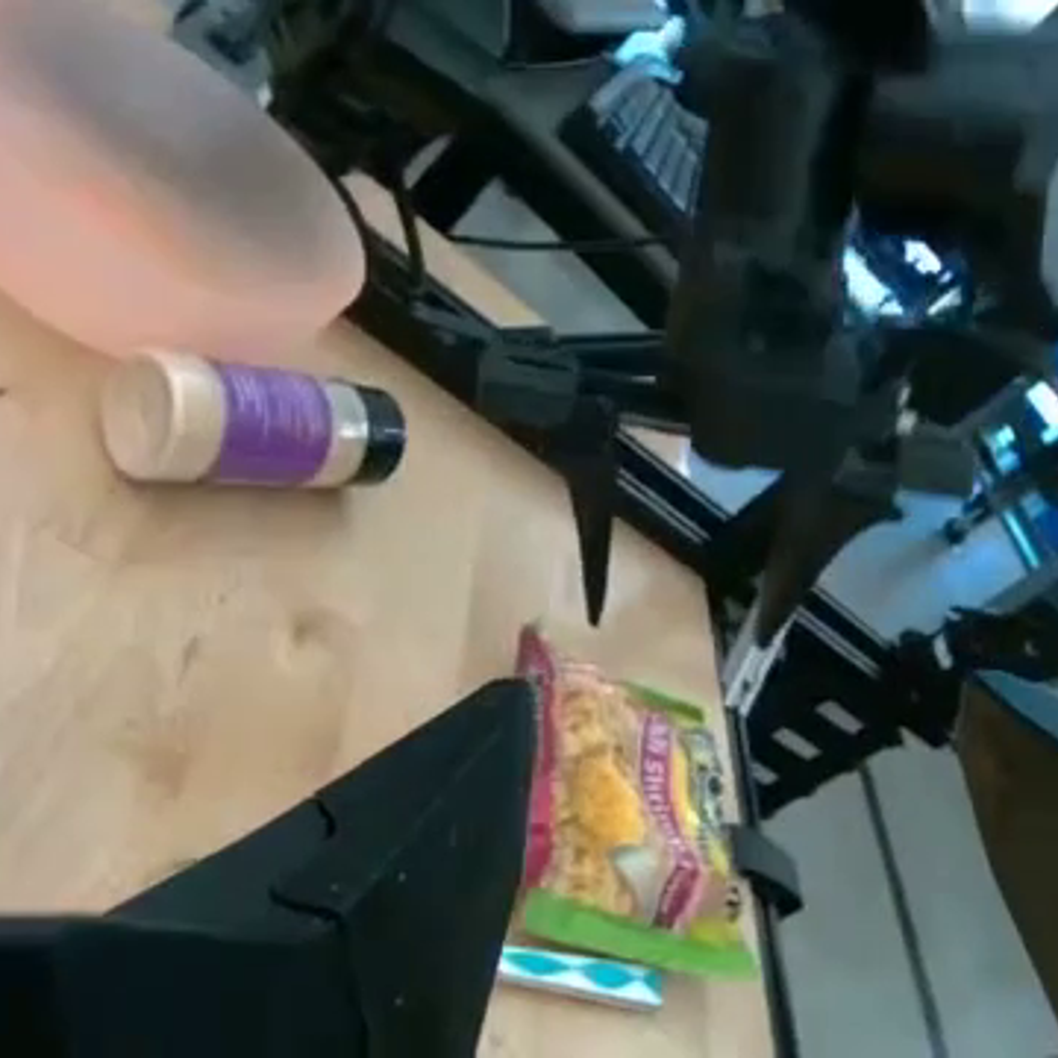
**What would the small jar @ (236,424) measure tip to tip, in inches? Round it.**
5

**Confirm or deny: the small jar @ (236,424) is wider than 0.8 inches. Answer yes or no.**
yes

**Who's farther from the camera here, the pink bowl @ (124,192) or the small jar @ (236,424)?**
pink bowl

